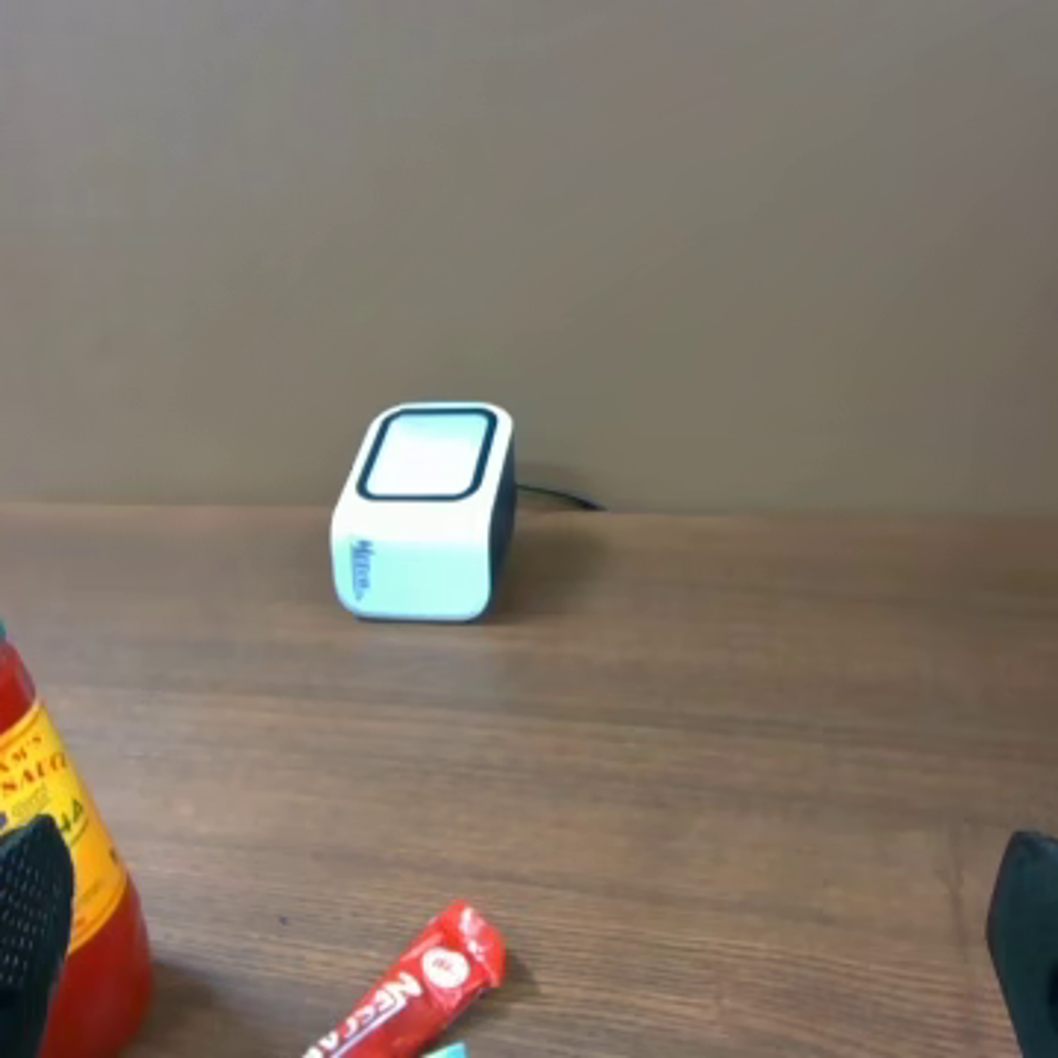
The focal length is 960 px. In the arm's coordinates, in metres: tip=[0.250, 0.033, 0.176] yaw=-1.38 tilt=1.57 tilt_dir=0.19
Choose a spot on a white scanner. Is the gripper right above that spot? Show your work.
White scanner: pixel (424, 515)
Going straight down, the gripper lands: below the picture
Gap right in the picture ≈ -0.068 m
Gap up in the picture ≈ 0.397 m
Picture right, in the arm's axes = (cos(yaw), sin(yaw)) = (cos(-1.38), sin(-1.38)) = (0.190, -0.982)
Picture up, in the arm's axes = (-sin(yaw), cos(yaw)) = (0.982, 0.190)
Move = gap right * picture right + gap up * picture up = -0.068 * (0.190, -0.982) + 0.397 * (0.982, 0.190) = (0.377, 0.142) m
New position = tip + move = (0.250, 0.033) + (0.377, 0.142) = (0.627, 0.175) m
Distance to move = sqrt(0.377^2 + 0.142^2) = 0.403 m
Lined up (within 0.02 m)? 0.403 >= 0.02, so no
